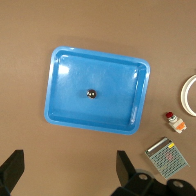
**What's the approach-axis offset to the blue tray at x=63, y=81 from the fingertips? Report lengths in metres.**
0.402 metres or so.

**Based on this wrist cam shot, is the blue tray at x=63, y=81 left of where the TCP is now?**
yes

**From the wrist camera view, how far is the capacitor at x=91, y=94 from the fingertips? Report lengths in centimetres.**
36.3 centimetres away.

